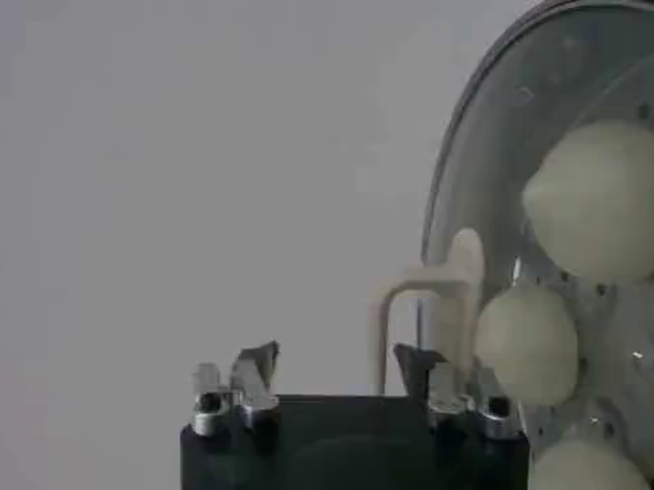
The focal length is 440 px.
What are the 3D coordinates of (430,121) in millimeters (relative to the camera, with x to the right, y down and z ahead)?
(114, -135, 482)

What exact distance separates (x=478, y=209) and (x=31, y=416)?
56.3 cm

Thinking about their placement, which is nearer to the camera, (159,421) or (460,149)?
(460,149)

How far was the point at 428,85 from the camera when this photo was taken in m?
0.476

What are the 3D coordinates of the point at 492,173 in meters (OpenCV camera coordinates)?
(0.102, -0.044, 0.272)

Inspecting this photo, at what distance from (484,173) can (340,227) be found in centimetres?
23.9

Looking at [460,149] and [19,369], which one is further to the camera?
[19,369]

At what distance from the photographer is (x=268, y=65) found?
46.4 cm

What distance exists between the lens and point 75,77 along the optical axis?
461 mm

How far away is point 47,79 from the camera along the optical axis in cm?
46.0

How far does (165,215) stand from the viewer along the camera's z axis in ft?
1.599

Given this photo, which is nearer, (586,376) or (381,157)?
(586,376)

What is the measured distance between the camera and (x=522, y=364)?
0.257 metres

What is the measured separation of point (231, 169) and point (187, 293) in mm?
151

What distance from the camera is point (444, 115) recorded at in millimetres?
481

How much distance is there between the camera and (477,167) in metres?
0.271

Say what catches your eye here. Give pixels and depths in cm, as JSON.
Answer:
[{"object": "steamer", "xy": [592, 200], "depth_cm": 18.2}]

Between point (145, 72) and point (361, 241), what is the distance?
0.966ft
